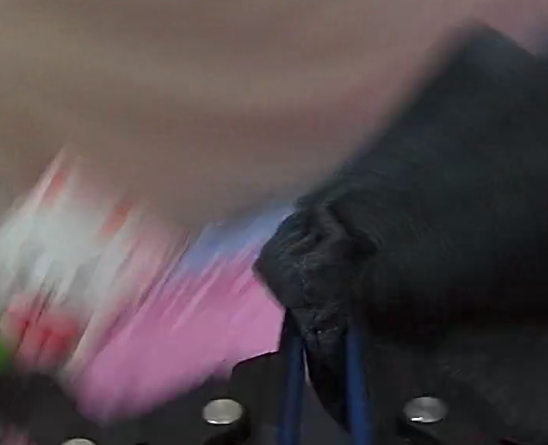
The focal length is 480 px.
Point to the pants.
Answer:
[519,235]

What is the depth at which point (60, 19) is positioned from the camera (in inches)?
17.56

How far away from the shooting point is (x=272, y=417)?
0.265 ft

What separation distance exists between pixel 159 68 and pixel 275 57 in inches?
5.17

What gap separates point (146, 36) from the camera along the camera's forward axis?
1.528 ft

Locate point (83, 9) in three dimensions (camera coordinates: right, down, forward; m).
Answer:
(-0.206, -0.219, 0.438)

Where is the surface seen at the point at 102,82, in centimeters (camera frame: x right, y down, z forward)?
(-20.4, -16.0, 51.7)

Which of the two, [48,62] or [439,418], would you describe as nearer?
[439,418]

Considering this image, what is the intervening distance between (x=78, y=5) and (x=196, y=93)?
0.167 m

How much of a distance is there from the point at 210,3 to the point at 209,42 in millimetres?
46

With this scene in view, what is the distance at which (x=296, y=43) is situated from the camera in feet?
1.479

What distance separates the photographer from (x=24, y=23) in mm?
445

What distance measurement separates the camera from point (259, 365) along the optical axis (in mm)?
95

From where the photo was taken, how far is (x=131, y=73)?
0.504 meters

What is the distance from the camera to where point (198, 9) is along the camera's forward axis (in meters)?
0.435

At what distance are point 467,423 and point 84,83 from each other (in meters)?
0.555
